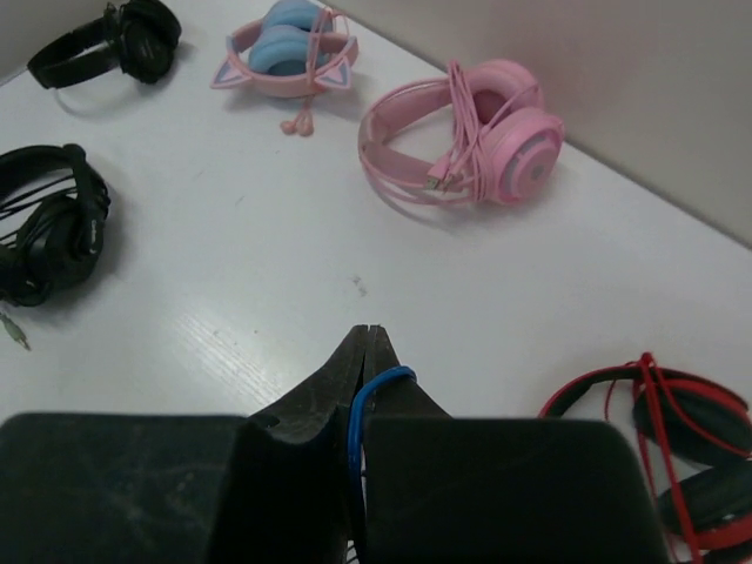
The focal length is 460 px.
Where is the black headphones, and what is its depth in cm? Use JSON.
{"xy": [139, 32], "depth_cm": 55.4}
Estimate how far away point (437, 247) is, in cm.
50.6
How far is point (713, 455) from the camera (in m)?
0.36
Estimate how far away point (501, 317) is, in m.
0.47
